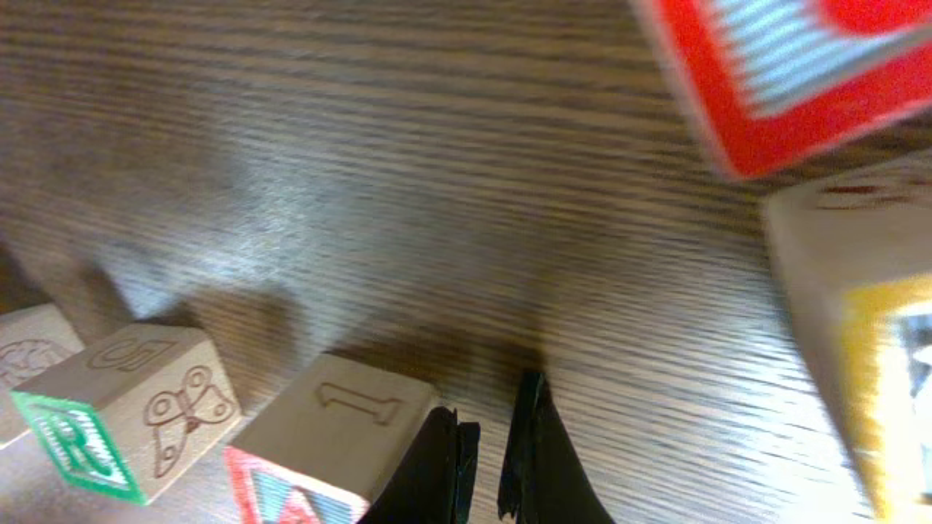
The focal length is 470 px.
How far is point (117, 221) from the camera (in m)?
0.117
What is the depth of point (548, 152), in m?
0.075
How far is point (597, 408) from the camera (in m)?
0.092
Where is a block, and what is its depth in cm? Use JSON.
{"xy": [131, 408], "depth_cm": 10.4}
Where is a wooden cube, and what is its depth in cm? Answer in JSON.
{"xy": [40, 341], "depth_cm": 13.7}
